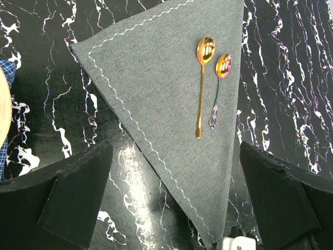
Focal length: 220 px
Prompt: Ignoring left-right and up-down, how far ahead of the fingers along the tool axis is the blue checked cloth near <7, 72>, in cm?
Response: 11.2cm

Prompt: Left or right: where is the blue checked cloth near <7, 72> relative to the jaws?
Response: left

